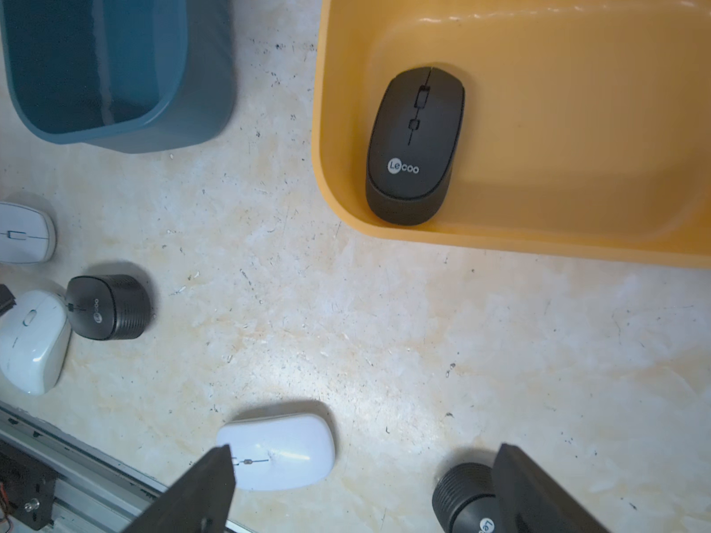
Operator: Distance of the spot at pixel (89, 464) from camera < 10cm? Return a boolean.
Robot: false
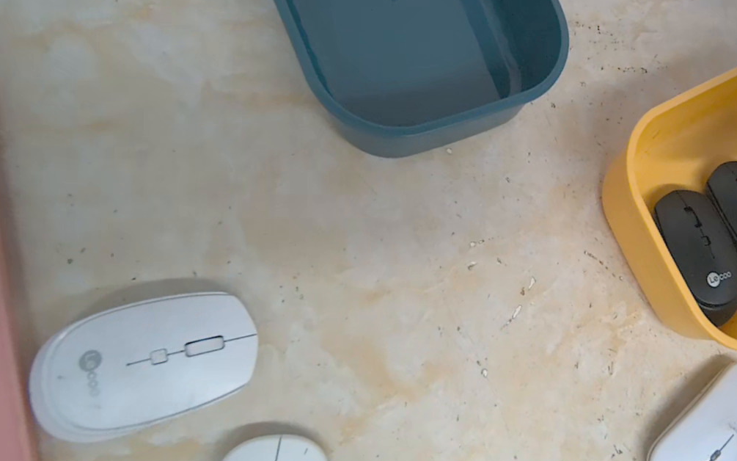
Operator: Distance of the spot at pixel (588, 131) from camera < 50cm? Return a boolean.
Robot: true
